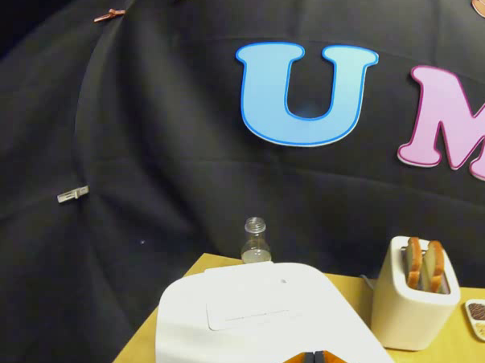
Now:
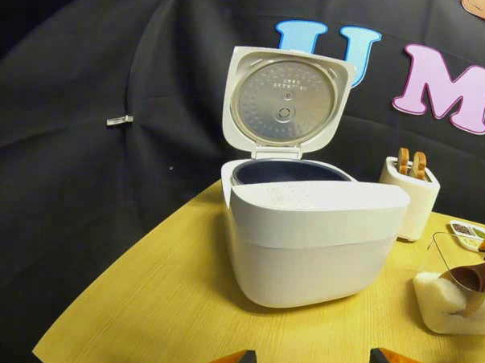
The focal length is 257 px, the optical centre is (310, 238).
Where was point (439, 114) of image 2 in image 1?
[456, 163]
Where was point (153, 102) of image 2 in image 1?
[107, 165]
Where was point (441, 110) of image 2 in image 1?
[460, 157]
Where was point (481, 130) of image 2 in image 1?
out of view
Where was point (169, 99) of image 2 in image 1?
[123, 163]
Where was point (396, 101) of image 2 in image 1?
[402, 151]
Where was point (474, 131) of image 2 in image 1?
out of view
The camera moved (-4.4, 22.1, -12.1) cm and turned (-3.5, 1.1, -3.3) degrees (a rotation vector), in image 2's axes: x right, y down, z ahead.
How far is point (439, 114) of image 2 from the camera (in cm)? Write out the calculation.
Match in image 1: (456, 163)
Lens distortion: too large to triangulate
Depth ~ 64.3 cm
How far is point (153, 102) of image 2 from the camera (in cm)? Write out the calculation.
Match in image 1: (107, 165)
Lens distortion: too large to triangulate
Depth ~ 62.1 cm
